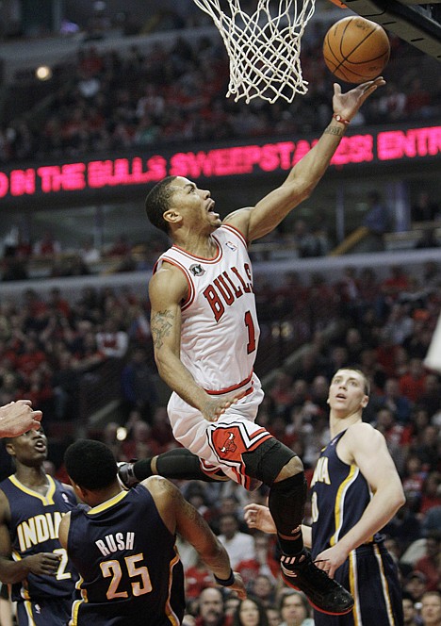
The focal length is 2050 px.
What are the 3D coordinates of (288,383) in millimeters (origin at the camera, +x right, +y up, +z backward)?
(968, -995, -29000)

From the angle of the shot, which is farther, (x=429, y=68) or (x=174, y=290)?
(x=429, y=68)

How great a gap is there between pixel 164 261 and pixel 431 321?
66.0 feet

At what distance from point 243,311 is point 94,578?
1445 mm

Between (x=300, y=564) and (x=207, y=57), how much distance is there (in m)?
34.3

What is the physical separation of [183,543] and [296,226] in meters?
19.0

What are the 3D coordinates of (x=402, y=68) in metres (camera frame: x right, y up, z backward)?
(3.27, 4.38, -36.66)

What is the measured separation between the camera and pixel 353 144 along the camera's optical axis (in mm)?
32750

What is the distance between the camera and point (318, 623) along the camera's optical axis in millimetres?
10656

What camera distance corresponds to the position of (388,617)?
1051 cm

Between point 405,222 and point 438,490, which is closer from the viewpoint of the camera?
point 438,490

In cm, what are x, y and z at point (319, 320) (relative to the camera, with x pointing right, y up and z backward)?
(159, -11, -3266)

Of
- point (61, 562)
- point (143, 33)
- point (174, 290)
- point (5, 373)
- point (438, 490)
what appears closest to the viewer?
point (174, 290)

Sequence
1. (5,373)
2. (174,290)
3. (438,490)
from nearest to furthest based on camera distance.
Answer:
1. (174,290)
2. (438,490)
3. (5,373)

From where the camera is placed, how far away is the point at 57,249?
42.8m

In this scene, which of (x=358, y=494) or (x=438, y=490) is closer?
(x=358, y=494)

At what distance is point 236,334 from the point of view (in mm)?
9500

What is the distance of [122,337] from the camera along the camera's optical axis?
3306cm

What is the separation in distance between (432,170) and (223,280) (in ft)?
85.2

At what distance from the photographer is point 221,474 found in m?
9.64

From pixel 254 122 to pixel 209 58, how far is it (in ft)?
19.5

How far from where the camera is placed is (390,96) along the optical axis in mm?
35500

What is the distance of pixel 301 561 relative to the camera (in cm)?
909
